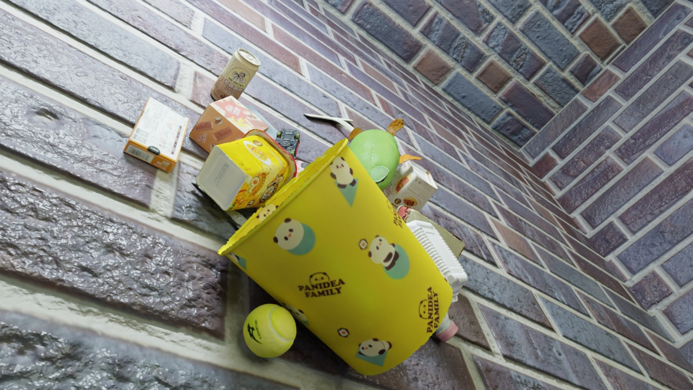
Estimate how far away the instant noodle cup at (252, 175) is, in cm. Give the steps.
Opposite edges: (213, 201), (274, 140)
Physical size ≈ 13.8 cm
Apparent size = √((274 - 213)² + (201 - 140)²) = 86 px
Focal length ≈ 500 px
Depth = focal length · physical size / apparent size = 500 · 13.8 / 86 = 80.2 cm
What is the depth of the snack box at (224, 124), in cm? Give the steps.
Opposite edges: (189, 137), (253, 113)
Physical size ≈ 12.6 cm
Apparent size = √((253 - 189)² + (137 - 113)²) = 68 px
Depth = focal length · physical size / apparent size = 500 · 12.6 / 68 = 92.6 cm
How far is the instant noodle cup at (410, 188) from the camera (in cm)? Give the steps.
Opposite edges: (425, 169), (396, 210)
Physical size ≈ 12.3 cm
Apparent size = √((425 - 396)² + (210 - 169)²) = 50 px
Depth = focal length · physical size / apparent size = 500 · 12.3 / 50 = 123.0 cm
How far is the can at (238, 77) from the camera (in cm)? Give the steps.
Opposite edges: (248, 50), (215, 100)
Physical size ≈ 12.6 cm
Apparent size = √((248 - 215)² + (100 - 50)²) = 60 px
Depth = focal length · physical size / apparent size = 500 · 12.6 / 60 = 105.0 cm
